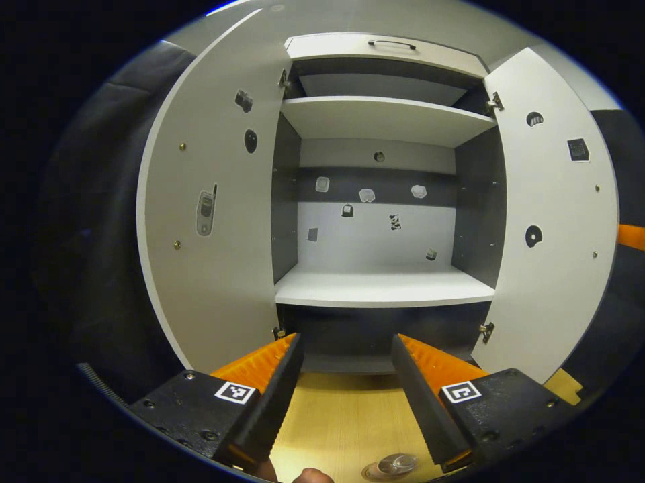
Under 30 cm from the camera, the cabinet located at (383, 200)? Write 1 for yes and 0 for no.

0

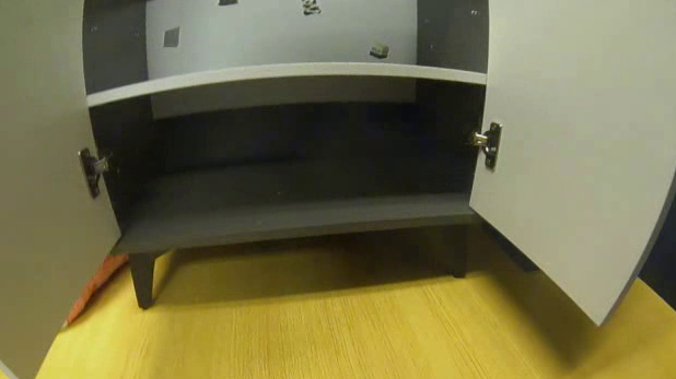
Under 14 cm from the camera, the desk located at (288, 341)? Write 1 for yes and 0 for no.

0

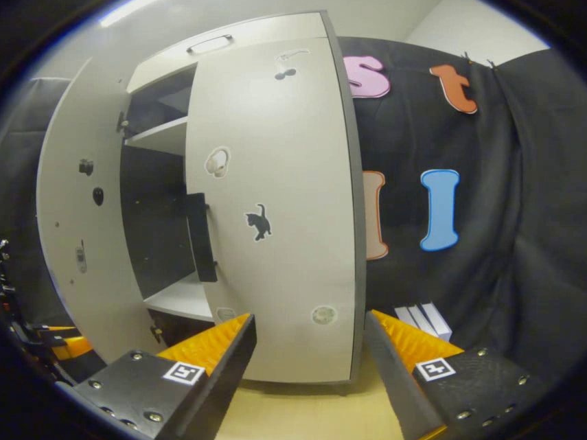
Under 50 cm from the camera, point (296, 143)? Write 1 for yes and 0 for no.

1

